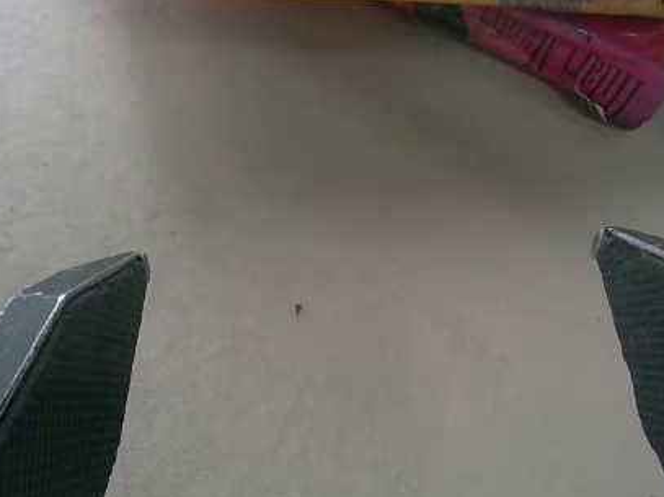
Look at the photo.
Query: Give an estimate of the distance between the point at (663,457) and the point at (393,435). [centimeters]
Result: 6
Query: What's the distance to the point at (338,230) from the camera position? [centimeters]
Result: 17
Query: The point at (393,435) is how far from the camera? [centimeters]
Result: 14
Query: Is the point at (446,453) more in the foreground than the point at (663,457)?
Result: Nope.
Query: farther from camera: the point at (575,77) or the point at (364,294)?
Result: point at (575,77)
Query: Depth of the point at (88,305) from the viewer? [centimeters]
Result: 8
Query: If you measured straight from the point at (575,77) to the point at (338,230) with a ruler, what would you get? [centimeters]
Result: 12
